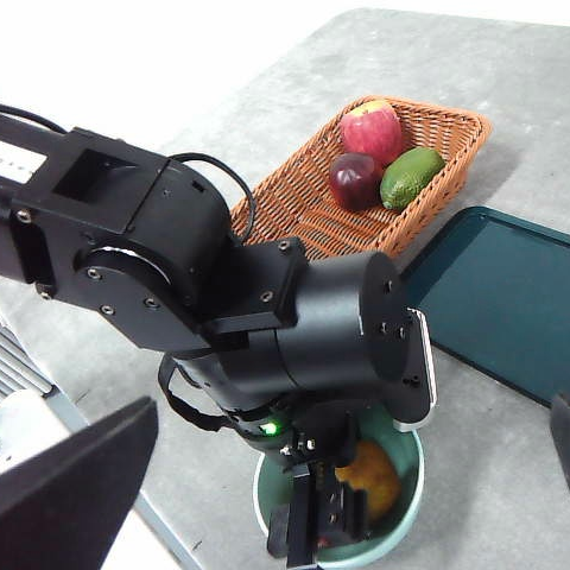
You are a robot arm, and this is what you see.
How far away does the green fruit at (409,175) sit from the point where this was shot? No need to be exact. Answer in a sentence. Looking through the camera, the green fruit at (409,175) is about 54 centimetres away.
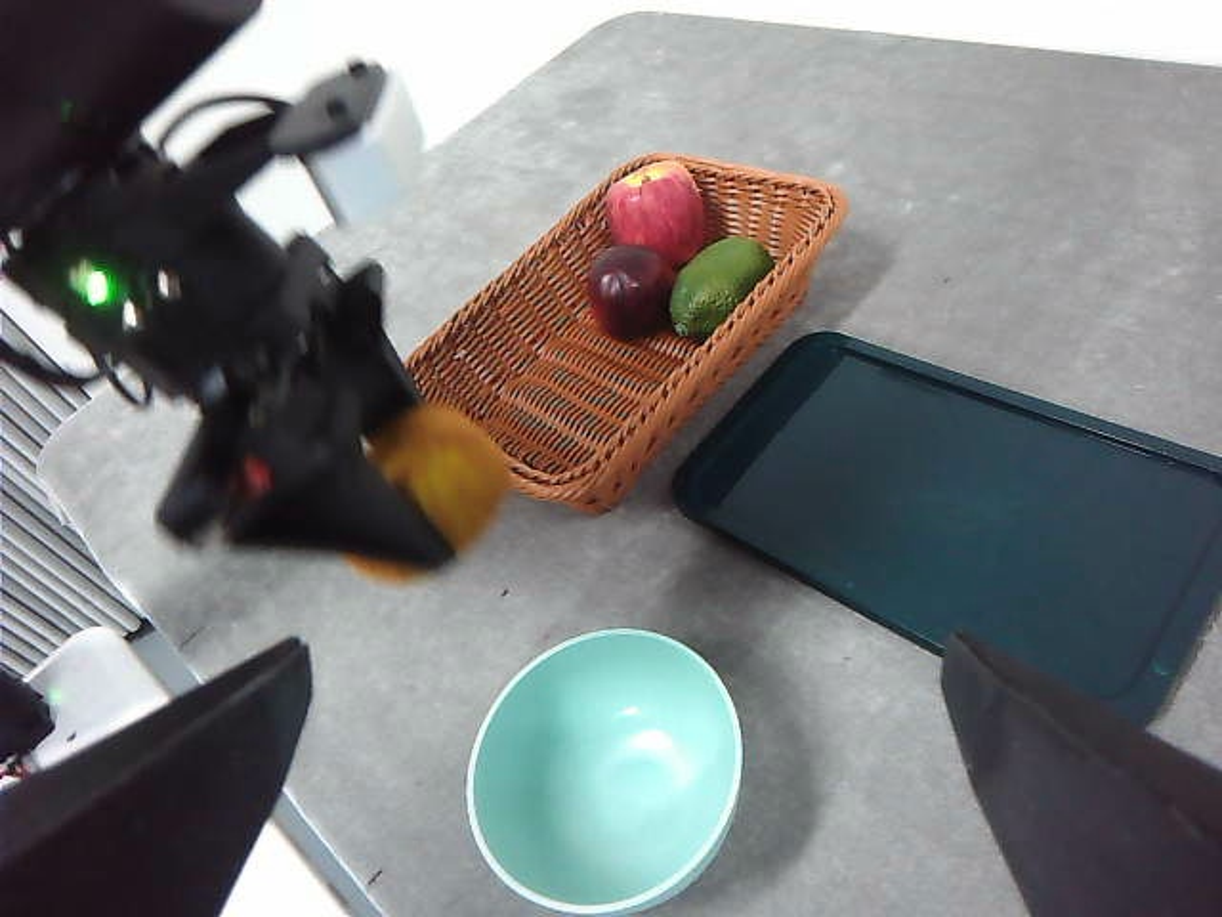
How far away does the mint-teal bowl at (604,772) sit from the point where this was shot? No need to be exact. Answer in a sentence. Looking through the camera, the mint-teal bowl at (604,772) is about 41 centimetres away.
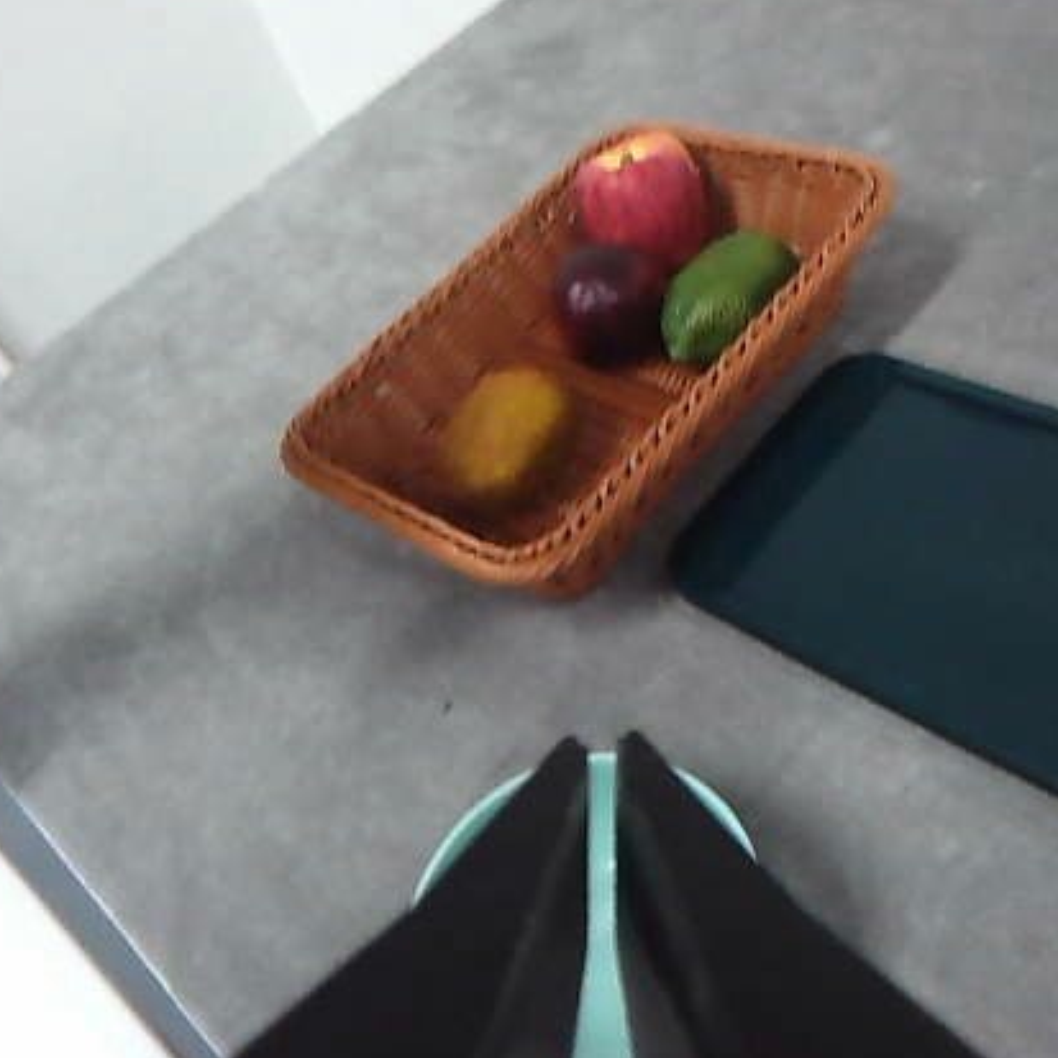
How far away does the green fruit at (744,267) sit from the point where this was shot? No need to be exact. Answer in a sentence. Looking through the camera, the green fruit at (744,267) is about 55 centimetres away.
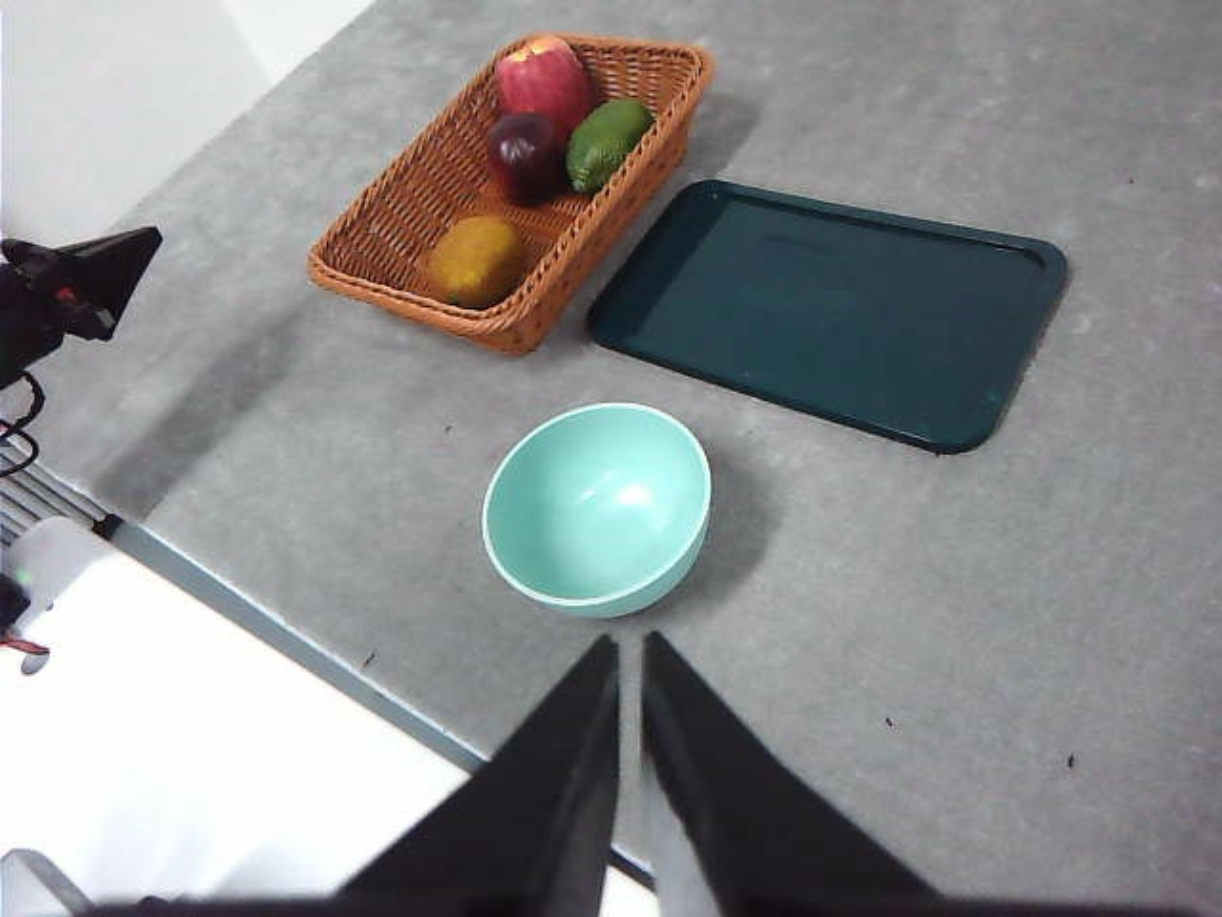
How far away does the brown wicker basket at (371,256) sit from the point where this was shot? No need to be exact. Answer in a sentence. Looking through the camera, the brown wicker basket at (371,256) is about 63 centimetres away.
